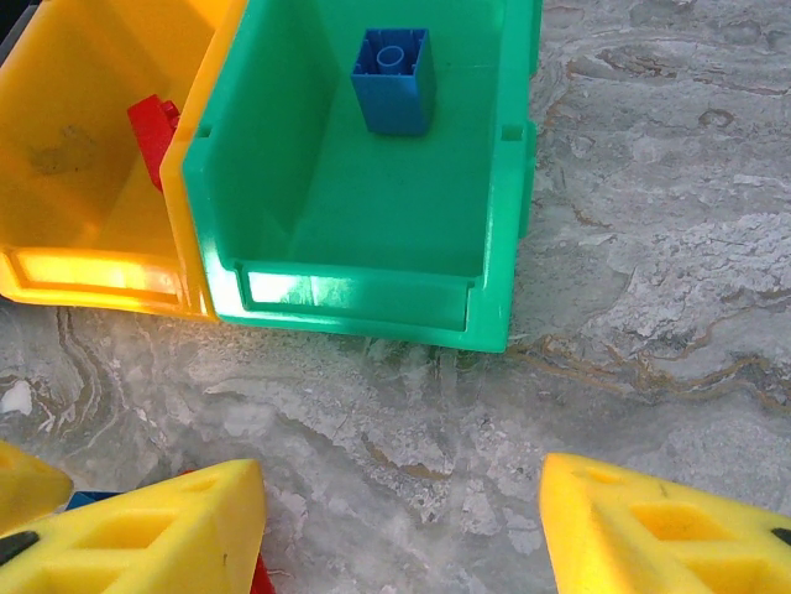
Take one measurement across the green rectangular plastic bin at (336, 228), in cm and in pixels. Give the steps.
Physical size: about 12.2 cm
Edge pixels: (184, 162), (531, 176)
Apparent size = sqrt((531 - 184)^2 + (176 - 162)^2) = 347 px
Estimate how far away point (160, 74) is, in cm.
30.2
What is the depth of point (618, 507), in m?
0.068
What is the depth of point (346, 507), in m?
0.194
